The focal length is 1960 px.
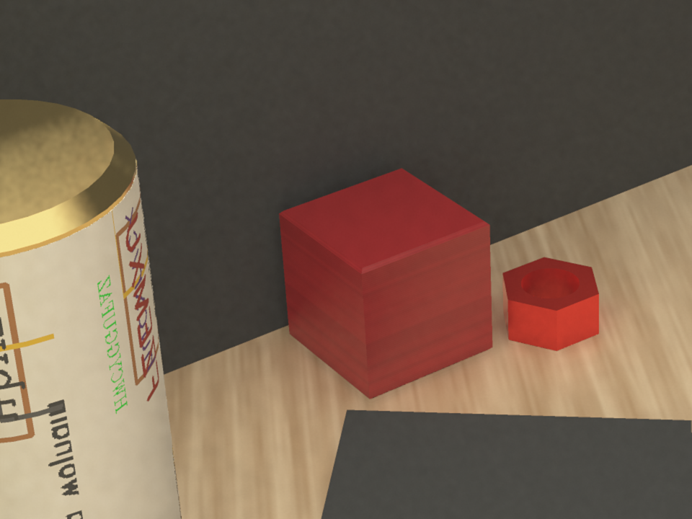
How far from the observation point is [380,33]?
546 millimetres

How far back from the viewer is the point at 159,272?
1.759 feet

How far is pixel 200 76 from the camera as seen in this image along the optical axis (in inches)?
20.39

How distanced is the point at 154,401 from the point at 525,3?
0.672 ft

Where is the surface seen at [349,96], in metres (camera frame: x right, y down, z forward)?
(0.001, -0.046, 0.549)

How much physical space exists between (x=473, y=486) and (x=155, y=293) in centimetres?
10.6

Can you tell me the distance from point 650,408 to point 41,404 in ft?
0.630

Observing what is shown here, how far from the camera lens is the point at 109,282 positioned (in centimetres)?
39.6

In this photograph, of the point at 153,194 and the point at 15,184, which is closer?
the point at 15,184

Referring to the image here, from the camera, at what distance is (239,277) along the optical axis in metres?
0.553

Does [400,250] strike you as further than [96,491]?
Yes

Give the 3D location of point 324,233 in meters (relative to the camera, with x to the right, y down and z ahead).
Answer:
(-0.006, -0.007, 0.531)

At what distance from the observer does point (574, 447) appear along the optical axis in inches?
19.91

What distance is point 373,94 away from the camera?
0.553 meters

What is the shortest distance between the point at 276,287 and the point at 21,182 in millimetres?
176

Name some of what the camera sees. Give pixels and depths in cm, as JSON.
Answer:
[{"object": "nut", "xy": [551, 303], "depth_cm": 54.6}]

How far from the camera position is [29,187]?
391mm

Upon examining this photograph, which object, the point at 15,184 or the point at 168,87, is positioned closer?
the point at 15,184
